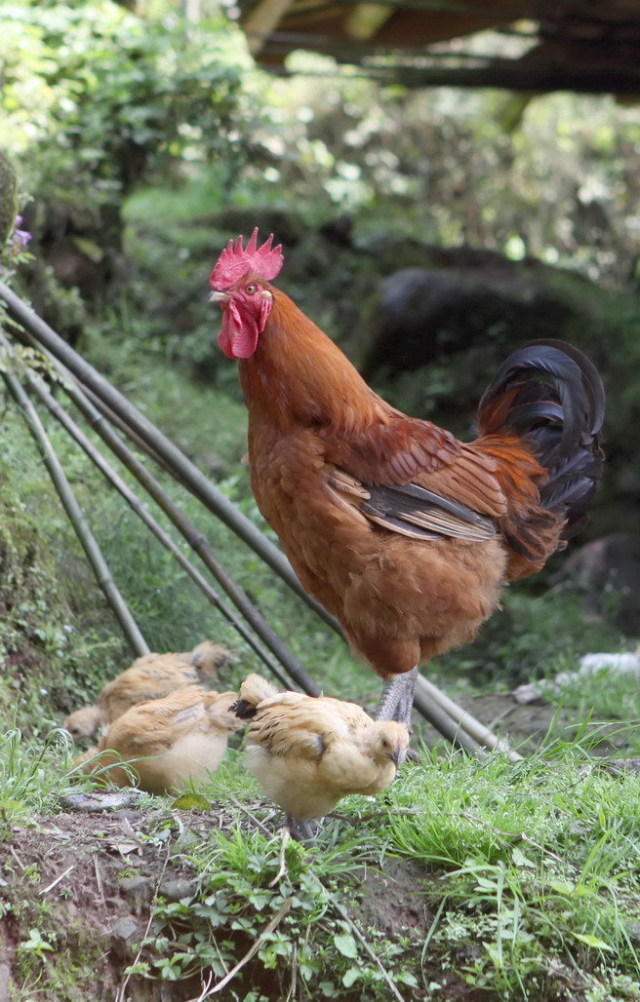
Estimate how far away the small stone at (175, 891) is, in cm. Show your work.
Edge pixels: (158, 890), (196, 890)
Actual size: about 12.4 cm
Size in the image = 196 - 158 = 38 px
Focal length: about 1960 px
Depth = focal length * actual size / size in the image = 1960 * 12.4 / 38 = 639.6 cm
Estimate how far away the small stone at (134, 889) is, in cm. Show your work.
Edge pixels: (119, 890), (154, 890)
Actual size: about 11.4 cm
Size in the image = 154 - 119 = 35 px
Depth = focal length * actual size / size in the image = 1960 * 11.4 / 35 = 638.4 cm
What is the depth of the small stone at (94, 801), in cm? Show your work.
Edge pixels: (59, 802), (138, 802)
Actual size: about 30.0 cm
Size in the image = 138 - 59 = 79 px
Depth = focal length * actual size / size in the image = 1960 * 30.0 / 79 = 744.3 cm
